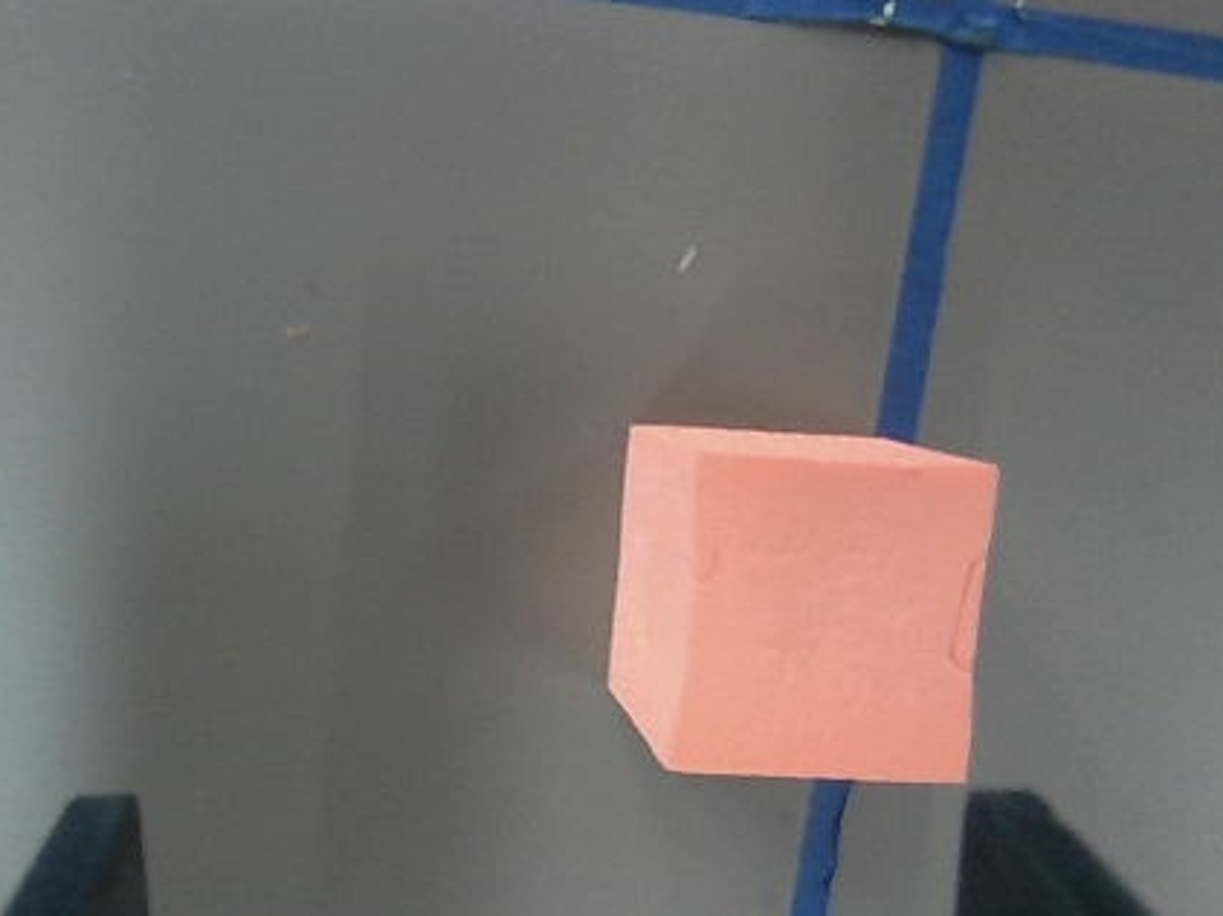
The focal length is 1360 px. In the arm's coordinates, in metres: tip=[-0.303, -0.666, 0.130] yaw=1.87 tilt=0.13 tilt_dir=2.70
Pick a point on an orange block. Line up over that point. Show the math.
Orange block: at (804, 569)
Where the gripper would land: (455, 600)
Gap right in the picture ≈ 0.062 m
Gap up in the picture ≈ 0.014 m
Picture right, in the arm's axes = (cos(yaw), sin(yaw)) = (cos(1.87), sin(1.87)) = (-0.295, 0.956)
Picture up, in the arm's axes = (-sin(yaw), cos(yaw)) = (-0.956, -0.295)
Move = gap right * picture right + gap up * picture up = 0.062 * (-0.295, 0.956) + 0.014 * (-0.956, -0.295) = (-0.032, 0.055) m
Goal = tip + move = (-0.303, -0.666) + (-0.032, 0.055) = (-0.335, -0.611) m
Distance to move = sqrt((-0.032)^2 + 0.055^2) = 0.064 m
Lined up to begin with (within 0.02 m)? 0.064 >= 0.02, so no
